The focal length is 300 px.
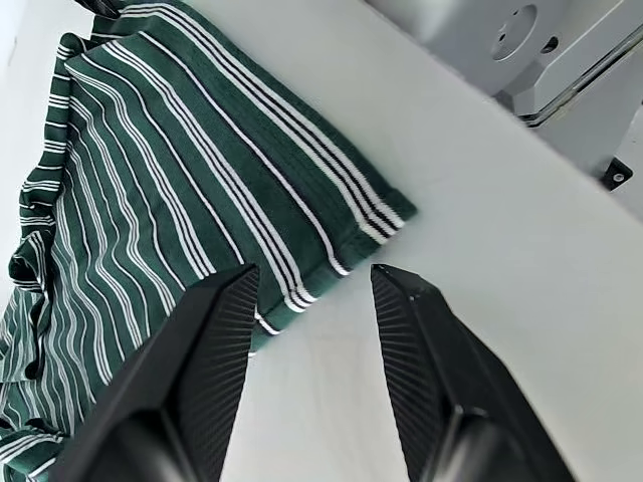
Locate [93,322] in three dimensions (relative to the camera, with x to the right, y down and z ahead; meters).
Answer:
(-0.165, 0.047, 0.218)

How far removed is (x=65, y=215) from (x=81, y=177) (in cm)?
4.2

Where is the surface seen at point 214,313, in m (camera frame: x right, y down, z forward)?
(-0.024, 0.012, 0.066)

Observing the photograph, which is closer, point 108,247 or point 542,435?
point 542,435

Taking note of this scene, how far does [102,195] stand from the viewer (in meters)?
0.230

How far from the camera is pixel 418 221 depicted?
4.13 inches

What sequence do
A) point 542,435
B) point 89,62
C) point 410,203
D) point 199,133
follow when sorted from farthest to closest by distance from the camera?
1. point 89,62
2. point 199,133
3. point 410,203
4. point 542,435

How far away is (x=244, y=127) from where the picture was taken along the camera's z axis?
0.151m

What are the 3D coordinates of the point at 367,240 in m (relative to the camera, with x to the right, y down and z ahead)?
(0.016, -0.006, 0.111)

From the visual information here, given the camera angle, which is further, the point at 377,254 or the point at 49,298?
the point at 49,298

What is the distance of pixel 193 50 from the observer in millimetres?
178

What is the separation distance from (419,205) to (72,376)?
0.913 ft

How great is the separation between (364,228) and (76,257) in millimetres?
259

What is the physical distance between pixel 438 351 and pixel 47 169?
36.5 cm

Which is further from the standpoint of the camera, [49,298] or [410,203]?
[49,298]

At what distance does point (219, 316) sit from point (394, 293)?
1.80 inches

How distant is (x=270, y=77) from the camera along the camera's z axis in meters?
0.146

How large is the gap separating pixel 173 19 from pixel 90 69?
0.097 meters

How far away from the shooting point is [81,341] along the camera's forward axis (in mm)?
226

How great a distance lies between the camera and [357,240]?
11.3 centimetres

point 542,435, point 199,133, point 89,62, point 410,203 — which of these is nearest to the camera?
point 542,435

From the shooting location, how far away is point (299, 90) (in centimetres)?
13.9

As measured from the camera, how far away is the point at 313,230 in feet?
0.401
